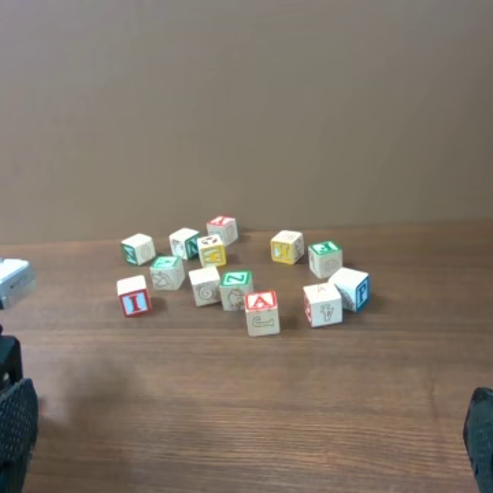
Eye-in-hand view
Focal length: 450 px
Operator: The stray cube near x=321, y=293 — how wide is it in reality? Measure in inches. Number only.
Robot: 1.4
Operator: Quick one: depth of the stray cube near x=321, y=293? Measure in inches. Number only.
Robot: 16.6
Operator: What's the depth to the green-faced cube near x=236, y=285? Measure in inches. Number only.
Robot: 18.0
